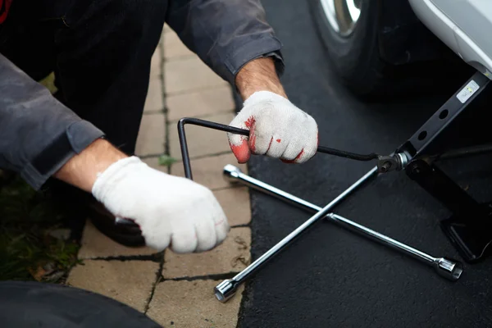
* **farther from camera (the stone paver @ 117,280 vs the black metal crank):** The stone paver
